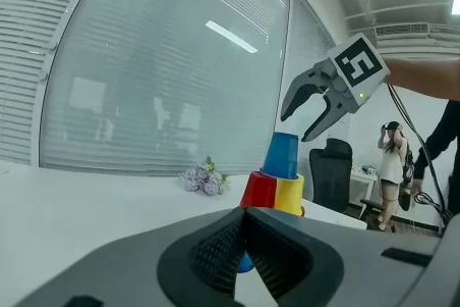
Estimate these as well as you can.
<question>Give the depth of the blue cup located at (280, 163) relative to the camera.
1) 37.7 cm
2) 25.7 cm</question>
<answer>2) 25.7 cm</answer>
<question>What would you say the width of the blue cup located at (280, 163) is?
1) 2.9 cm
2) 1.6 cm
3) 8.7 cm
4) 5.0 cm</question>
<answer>4) 5.0 cm</answer>
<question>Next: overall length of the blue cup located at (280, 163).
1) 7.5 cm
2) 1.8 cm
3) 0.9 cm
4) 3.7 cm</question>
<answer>1) 7.5 cm</answer>
